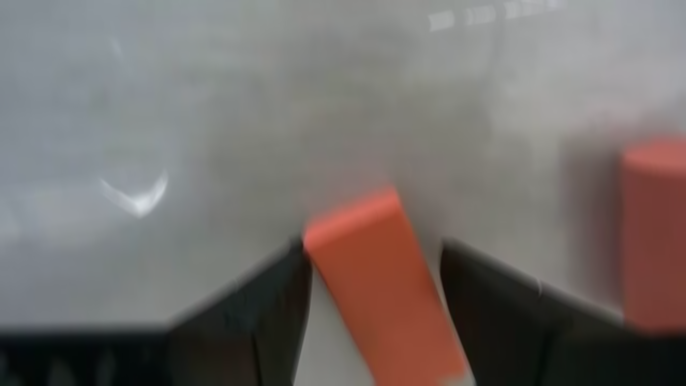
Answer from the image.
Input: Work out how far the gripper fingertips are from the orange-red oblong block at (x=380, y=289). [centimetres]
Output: 1.6
